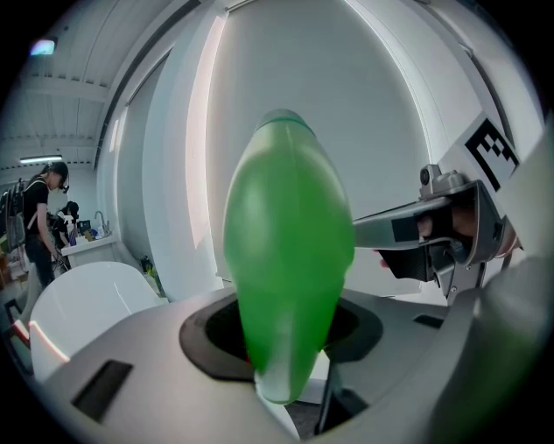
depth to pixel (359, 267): 33.5 cm
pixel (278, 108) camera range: 33.0 cm
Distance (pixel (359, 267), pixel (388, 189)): 23.0 cm
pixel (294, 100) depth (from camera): 31.0 cm
